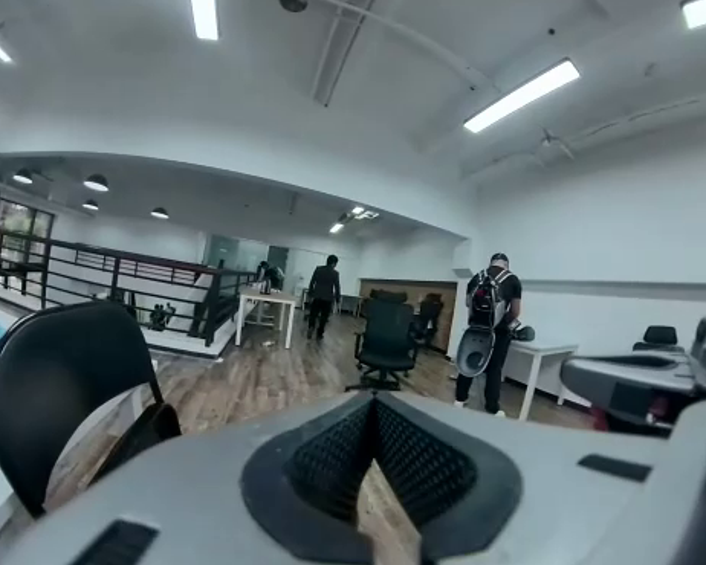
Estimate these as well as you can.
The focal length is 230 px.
Question: Is distance camera to point (304, 353) smaller than 5.4 m?
Answer: Yes

Question: For this image, determine the depth of point (463, 287).
Answer: 3.75 m

Question: Please compare point (216, 286) and point (494, 271) and say which is nearer to the camera.
Answer: Point (494, 271)

Question: Measure the straight-line distance from point (427, 217) to point (463, 287).
Answer: 1.42 m

Question: Which one is more distant from the lens: point (427, 217) or point (268, 110)?
Answer: Point (427, 217)

Question: What's the distance to point (343, 370) from the camera position?
Answer: 2.87 m

Question: What distance is there between point (268, 110) and point (343, 370)?
Answer: 3.52 m

